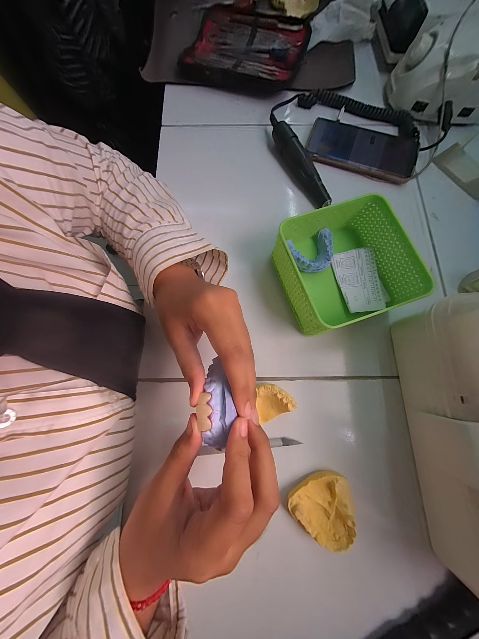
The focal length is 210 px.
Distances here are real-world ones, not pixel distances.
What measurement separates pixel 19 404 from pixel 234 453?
0.14 meters

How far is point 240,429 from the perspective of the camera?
127 mm

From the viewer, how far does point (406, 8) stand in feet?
1.03

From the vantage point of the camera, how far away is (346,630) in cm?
20.4

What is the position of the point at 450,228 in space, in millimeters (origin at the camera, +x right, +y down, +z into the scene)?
(305, -131, 295)

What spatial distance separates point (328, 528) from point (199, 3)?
86.7 centimetres

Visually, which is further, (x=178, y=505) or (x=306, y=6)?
(x=306, y=6)

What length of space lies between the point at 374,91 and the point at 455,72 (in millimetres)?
142

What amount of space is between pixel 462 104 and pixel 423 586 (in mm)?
613

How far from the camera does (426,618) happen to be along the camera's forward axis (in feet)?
0.63

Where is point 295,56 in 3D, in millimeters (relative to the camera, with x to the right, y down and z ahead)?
(95, -444, 346)

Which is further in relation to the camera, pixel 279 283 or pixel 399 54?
pixel 399 54

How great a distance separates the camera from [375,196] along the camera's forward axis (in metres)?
0.23

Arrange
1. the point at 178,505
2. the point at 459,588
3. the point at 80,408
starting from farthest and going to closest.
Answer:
the point at 459,588, the point at 80,408, the point at 178,505

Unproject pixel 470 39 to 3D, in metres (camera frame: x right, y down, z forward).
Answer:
(0.320, -0.388, 0.284)

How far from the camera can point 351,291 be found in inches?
10.17

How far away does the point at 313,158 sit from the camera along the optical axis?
31.3 cm

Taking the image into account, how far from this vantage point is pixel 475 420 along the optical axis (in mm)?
163

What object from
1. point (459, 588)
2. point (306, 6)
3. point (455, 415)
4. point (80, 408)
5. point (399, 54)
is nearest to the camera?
point (80, 408)

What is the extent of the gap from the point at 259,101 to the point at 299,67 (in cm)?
8.6

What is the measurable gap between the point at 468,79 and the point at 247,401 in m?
0.52

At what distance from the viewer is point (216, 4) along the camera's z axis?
0.38m

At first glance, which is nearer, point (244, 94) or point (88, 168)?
point (88, 168)
